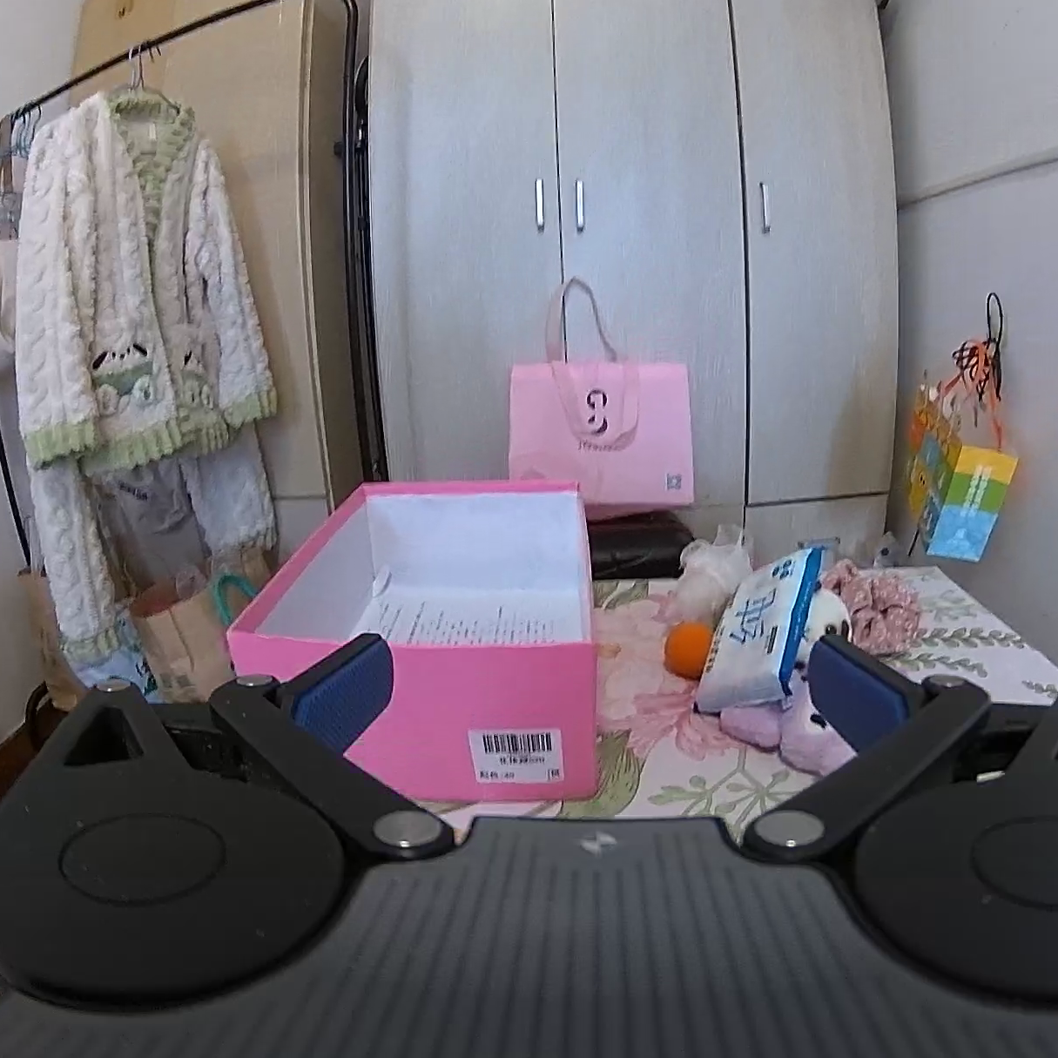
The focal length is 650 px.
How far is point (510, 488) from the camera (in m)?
0.589
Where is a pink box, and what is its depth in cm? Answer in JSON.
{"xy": [473, 577], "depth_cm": 60.7}
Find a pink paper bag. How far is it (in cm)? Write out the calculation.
Pixel: (609, 424)
Endpoints: (510, 397), (688, 397)
Span in the image = 688 − 510 = 178 px
Actual span ≈ 31.2 cm
Distance = focal length × actual span / span in the image = 650 × 31.2 / 178 = 113.9 cm
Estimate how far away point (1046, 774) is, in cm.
5.9
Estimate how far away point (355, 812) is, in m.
0.062
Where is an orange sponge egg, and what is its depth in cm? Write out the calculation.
Pixel: (690, 641)
Endpoints: (679, 676), (693, 622)
Span in the image = √((693 − 679)² + (676 − 622)²) = 56 px
Actual span ≈ 4.2 cm
Distance = focal length × actual span / span in the image = 650 × 4.2 / 56 = 48.8 cm
